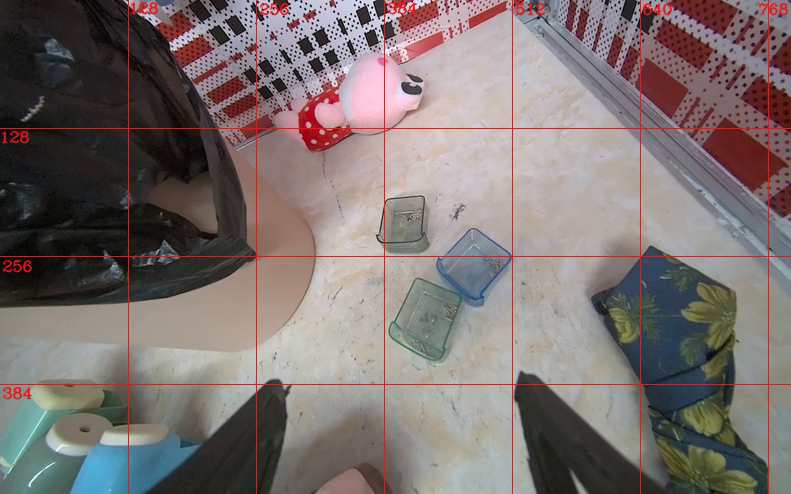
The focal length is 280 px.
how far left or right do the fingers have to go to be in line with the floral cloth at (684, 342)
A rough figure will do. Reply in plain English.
Measured sideways from the fingers, the position of the floral cloth at (684, 342) is 19 centimeters to the right.
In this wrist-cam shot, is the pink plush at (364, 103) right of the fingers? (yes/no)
No
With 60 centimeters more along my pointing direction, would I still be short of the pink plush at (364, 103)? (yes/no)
No
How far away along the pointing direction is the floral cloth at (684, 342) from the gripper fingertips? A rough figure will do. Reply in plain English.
Along the tool axis, the floral cloth at (684, 342) sits beyond the tool tip by 8 centimeters.
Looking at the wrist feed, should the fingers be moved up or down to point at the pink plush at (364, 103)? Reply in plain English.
To point straight at the pink plush at (364, 103), the robot's hand shifts in its camera picture up.
